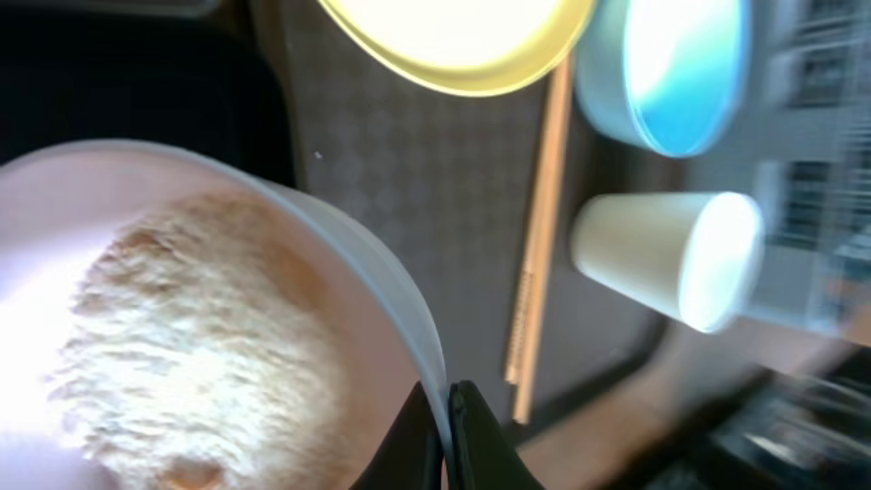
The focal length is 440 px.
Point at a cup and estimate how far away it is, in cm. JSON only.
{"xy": [667, 247], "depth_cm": 22.7}
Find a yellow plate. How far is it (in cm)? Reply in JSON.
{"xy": [479, 53], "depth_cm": 22.2}
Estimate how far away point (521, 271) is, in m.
0.276
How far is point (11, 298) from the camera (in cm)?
11.2
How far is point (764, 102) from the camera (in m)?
0.300
